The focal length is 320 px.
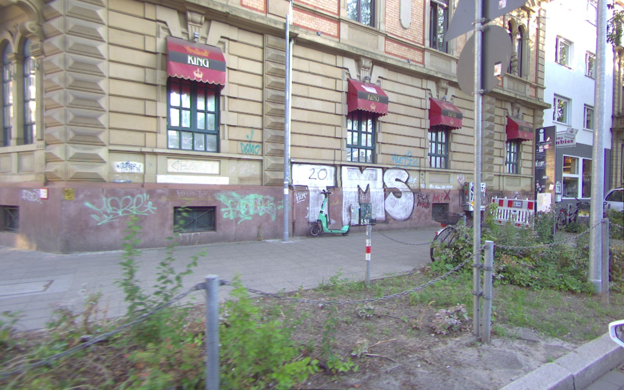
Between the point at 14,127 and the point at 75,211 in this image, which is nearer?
the point at 75,211

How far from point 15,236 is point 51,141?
2.10m

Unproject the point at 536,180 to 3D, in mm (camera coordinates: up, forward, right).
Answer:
(375, 7402, 5135)

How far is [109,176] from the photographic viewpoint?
6.41 meters

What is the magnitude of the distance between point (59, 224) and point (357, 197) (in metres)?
6.96

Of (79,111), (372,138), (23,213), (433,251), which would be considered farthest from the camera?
(372,138)

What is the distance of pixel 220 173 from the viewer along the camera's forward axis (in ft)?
24.4

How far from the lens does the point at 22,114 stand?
22.2 ft

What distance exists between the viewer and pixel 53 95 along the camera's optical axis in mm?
5837

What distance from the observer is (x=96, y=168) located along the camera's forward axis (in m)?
6.11

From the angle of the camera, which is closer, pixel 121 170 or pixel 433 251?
pixel 433 251

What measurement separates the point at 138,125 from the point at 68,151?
1286 millimetres

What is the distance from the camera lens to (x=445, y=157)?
38.6 ft

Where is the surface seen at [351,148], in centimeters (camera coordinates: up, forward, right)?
(142, 959, 110)

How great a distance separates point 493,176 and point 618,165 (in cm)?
1364

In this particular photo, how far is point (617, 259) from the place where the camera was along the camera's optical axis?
5549mm

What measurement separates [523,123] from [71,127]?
50.8 ft

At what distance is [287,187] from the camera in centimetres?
825

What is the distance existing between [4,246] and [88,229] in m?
1.93

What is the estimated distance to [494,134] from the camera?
13219 millimetres

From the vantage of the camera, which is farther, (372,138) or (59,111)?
(372,138)

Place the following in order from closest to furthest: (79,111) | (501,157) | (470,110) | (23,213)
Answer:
1. (470,110)
2. (79,111)
3. (23,213)
4. (501,157)

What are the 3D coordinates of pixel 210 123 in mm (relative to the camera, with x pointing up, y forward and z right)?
(1647, 7436, -2406)
